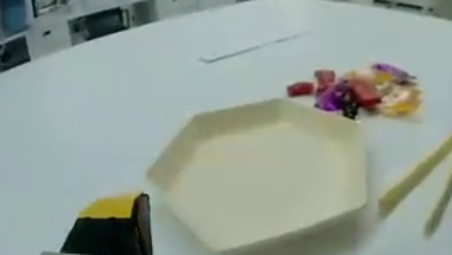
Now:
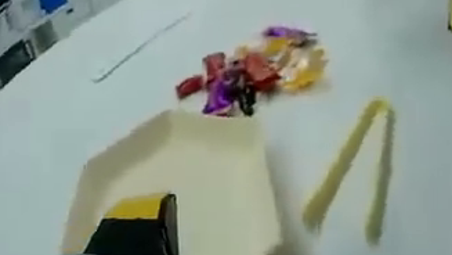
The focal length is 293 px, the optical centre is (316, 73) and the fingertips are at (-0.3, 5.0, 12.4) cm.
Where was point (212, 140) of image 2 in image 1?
[318, 130]
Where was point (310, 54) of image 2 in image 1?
[409, 91]
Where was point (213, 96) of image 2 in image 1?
[322, 100]
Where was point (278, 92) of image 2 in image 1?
[377, 113]
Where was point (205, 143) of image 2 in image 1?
[311, 130]
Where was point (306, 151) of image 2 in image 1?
[392, 159]
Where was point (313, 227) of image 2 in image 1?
[382, 215]
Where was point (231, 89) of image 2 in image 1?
[339, 99]
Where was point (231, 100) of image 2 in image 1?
[338, 107]
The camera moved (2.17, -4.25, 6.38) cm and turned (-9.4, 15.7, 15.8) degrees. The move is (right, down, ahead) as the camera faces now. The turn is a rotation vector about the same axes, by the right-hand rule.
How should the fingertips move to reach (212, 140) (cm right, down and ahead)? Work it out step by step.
Match in image 1: (318, 130)
Lens distortion: too large to triangulate
Depth ≈ 26.6 cm
Right of the camera ≈ -10.1 cm
Down from the camera ≈ 6.5 cm
From the fingertips = (right, down, depth) - fingertips = (-10.1, 6.5, 26.6) - (-0.3, 5.0, 12.4) = (-9.8, 1.5, 14.2) cm
Between the fingers? no
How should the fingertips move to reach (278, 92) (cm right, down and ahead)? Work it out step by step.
Match in image 1: (377, 113)
Lens distortion: small
Without the rotation = (377, 113) rotated by (9.4, -15.7, -15.8) degrees = (298, 58)
Disparity in y = 58 - 92 = -34 px
Pixels from centre = 58 - 73 = -15 px
Depth = (focal length * move down - pixels from centre * move ahead) / disparity = (293 * (-4.25) - (-15) * 6.38) / (-34) = (-1245.25 - (-95.7)) / (-34) = -1149.55 / (-34) = 33.8 cm
Right of the camera = (x - centre x) * depth / focal length = (278 - 316) * 33.8 / 293 = -4.4 cm
Down from the camera = (y - centre y) * depth / focal length = (92 - 73) * 33.8 / 293 = 2.2 cm
From the fingertips = (right, down, depth) - fingertips = (-4.4, 2.2, 33.8) - (-0.3, 5.0, 12.4) = (-4.1, -2.8, 21.4) cm
Between the fingers? no
